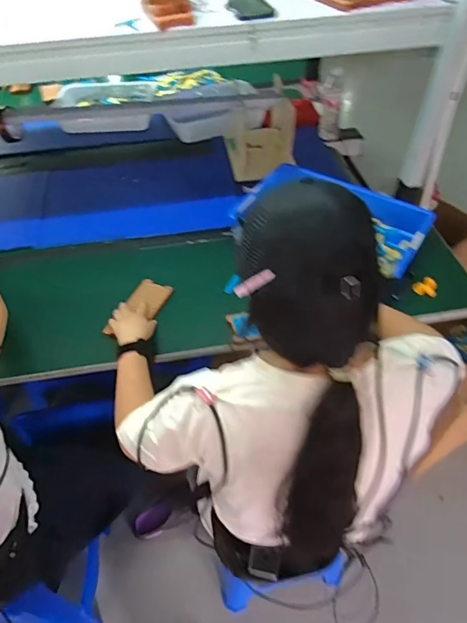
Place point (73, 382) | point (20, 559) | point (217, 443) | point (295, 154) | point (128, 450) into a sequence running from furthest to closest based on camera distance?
1. point (73, 382)
2. point (295, 154)
3. point (20, 559)
4. point (128, 450)
5. point (217, 443)

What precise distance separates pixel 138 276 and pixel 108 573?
36.05 inches

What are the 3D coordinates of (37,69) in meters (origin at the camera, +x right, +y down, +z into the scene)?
(-0.388, -0.478, 0.855)

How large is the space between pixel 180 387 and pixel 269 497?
197mm

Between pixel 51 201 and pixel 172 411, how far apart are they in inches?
40.72

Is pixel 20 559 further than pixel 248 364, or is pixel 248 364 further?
pixel 20 559

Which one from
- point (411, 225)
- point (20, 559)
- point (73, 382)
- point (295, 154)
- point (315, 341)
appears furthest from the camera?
point (73, 382)

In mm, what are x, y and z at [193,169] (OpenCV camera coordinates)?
(-131, -469, 1427)

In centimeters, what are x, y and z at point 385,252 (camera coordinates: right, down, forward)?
(39.2, -15.3, 111.5)

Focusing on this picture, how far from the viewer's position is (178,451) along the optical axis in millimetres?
621

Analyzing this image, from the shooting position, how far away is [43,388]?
5.445 feet

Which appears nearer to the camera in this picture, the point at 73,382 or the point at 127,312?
the point at 127,312

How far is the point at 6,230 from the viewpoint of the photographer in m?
1.275

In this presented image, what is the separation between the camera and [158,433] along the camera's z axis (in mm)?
652

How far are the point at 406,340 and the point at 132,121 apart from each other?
136.1 centimetres

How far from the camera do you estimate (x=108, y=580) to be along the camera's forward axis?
1310 mm

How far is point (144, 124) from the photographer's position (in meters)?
1.618

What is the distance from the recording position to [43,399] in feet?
5.410

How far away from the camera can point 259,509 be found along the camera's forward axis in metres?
0.617

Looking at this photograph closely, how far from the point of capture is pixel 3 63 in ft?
2.735

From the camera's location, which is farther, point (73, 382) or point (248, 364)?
point (73, 382)

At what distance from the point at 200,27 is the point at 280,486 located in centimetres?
85.4

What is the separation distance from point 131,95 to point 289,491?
5.570 feet
